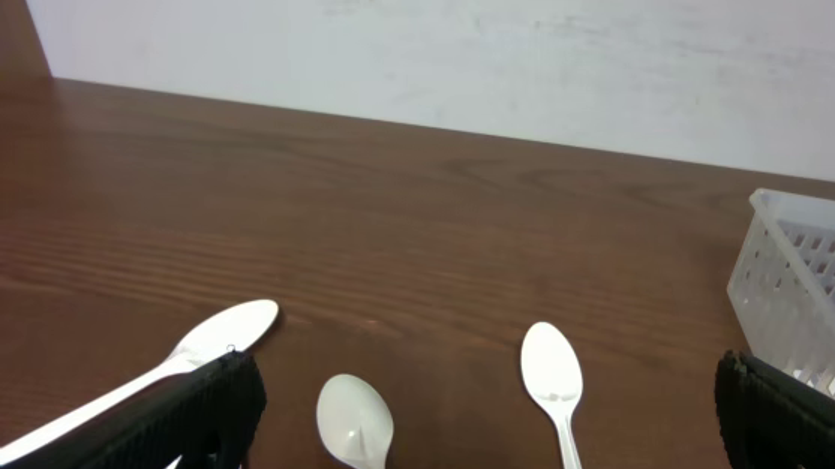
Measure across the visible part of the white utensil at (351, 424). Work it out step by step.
True span ≈ 4.1 cm
Edge pixels: (316, 417), (391, 432)
Apparent span = √((391 - 316)² + (432 - 417)²) = 76 px
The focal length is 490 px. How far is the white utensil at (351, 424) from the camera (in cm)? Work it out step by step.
Depth = focal length × true span / apparent span = 490 × 4.1 / 76 = 26.4 cm
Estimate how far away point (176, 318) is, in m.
0.31
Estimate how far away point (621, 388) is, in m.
0.31
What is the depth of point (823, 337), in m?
0.27
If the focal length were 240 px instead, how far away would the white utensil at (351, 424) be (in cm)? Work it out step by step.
Depth = focal length × true span / apparent span = 240 × 4.1 / 76 = 12.9 cm
